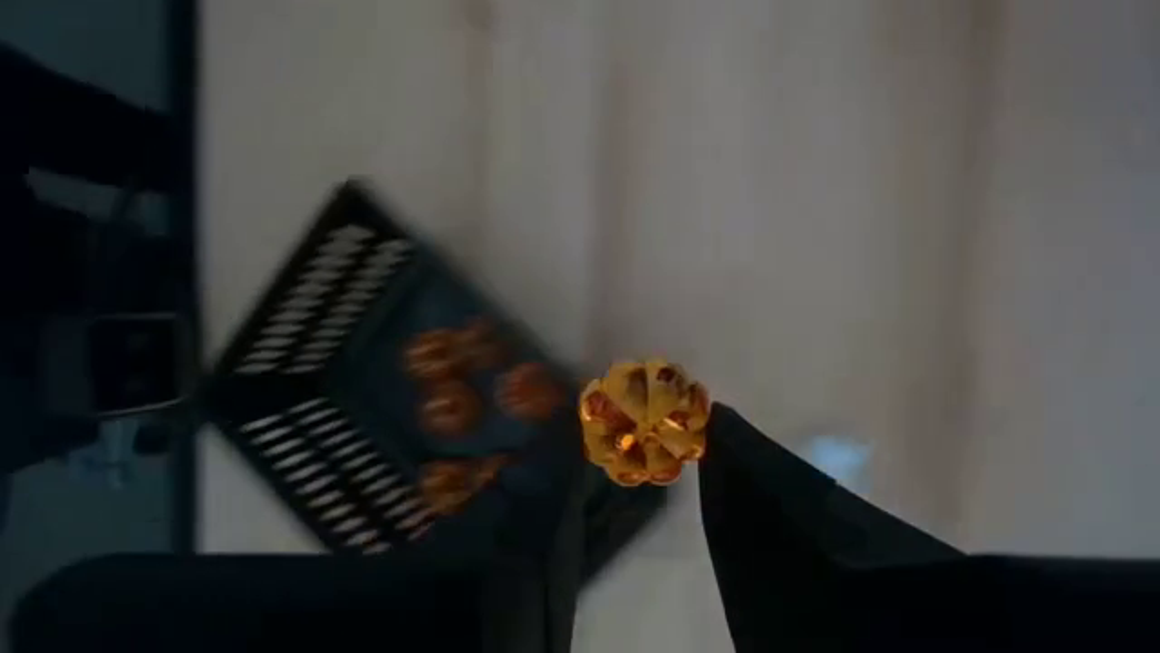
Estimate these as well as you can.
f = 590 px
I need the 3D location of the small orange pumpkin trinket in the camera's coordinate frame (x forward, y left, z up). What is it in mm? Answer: (99, -10, -16)
